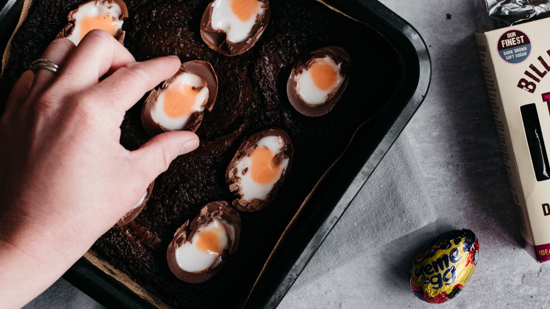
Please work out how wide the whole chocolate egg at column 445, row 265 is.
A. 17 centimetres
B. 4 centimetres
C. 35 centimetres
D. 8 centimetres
B.
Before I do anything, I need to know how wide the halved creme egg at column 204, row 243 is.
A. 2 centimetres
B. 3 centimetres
B.
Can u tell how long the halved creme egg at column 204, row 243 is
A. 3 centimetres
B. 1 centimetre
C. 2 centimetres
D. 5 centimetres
D.
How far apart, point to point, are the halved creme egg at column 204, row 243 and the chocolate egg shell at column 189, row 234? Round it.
1 centimetre
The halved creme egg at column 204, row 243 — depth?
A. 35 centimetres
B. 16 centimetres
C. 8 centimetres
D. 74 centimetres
A.
